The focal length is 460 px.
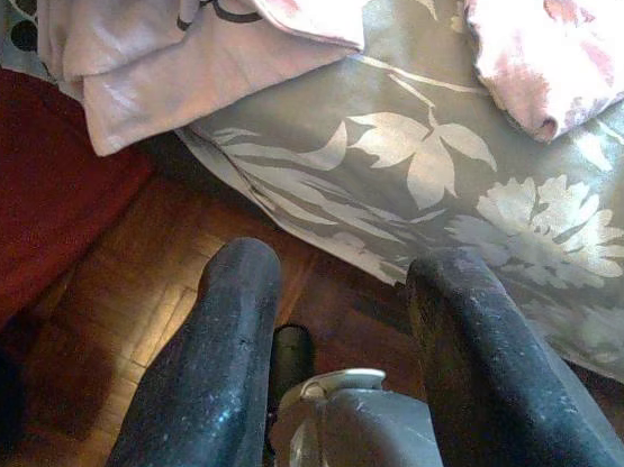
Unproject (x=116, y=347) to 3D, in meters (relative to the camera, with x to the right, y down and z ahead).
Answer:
(-0.275, 0.160, 0.620)

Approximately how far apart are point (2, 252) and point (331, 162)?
390 mm

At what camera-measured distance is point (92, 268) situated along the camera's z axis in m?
0.627

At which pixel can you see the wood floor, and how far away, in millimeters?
(139, 311), 627 millimeters

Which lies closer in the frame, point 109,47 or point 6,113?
point 109,47

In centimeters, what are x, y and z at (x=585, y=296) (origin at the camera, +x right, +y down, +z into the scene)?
(18.4, 4.3, 30.0)

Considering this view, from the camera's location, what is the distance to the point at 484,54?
224 millimetres

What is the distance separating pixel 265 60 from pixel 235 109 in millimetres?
49

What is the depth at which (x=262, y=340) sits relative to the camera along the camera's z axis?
7.0 centimetres

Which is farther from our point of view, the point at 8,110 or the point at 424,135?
the point at 8,110

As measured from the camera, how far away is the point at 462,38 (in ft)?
0.769

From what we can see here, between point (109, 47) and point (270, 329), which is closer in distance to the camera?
point (270, 329)

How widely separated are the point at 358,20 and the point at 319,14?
2.1 centimetres

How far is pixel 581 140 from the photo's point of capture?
24.6 centimetres

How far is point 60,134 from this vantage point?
429mm

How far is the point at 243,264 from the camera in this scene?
0.085m

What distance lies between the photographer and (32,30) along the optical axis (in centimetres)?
26.1

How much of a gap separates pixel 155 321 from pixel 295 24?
51.5 cm
